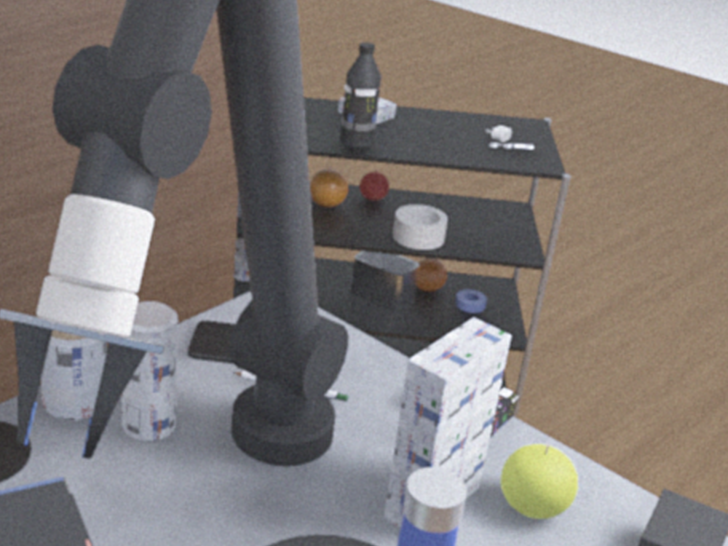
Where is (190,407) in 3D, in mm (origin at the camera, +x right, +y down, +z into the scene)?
(-178, 139, 1058)

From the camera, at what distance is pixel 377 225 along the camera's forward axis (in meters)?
2.16

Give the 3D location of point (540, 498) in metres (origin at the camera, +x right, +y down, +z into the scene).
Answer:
(0.155, 0.200, 0.941)

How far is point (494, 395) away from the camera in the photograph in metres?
0.94

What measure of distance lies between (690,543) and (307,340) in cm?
36.3

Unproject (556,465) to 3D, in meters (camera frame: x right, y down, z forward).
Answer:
(0.170, 0.171, 0.949)

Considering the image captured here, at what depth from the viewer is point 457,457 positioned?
930 millimetres

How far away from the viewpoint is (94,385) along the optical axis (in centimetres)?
100.3

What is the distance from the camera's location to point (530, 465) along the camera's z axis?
94.8 cm

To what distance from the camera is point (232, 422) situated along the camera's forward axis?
1.01 meters

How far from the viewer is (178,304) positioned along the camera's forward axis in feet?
4.27

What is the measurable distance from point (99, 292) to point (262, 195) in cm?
17.8

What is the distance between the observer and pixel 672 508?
3.070ft

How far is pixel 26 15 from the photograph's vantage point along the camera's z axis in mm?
967
